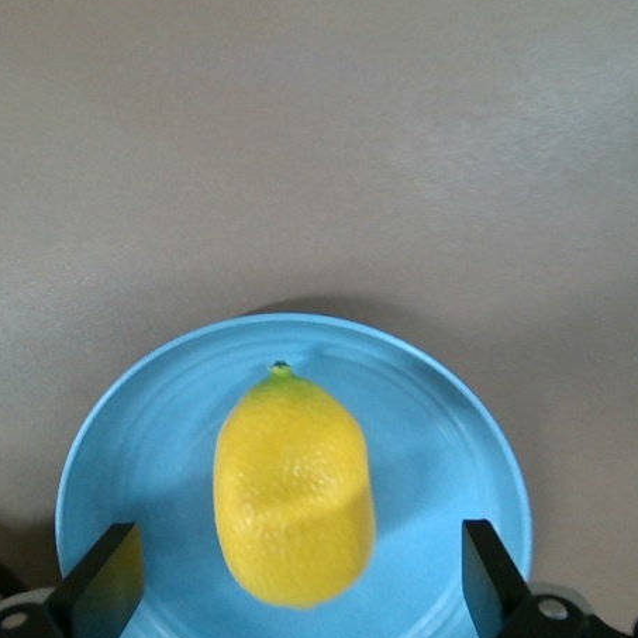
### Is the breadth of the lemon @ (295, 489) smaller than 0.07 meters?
yes

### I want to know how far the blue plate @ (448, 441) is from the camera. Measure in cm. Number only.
22.4

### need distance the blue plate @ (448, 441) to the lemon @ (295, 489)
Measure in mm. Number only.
75

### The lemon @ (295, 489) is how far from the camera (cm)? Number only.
17.9

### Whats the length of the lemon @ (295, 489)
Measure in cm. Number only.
8.8

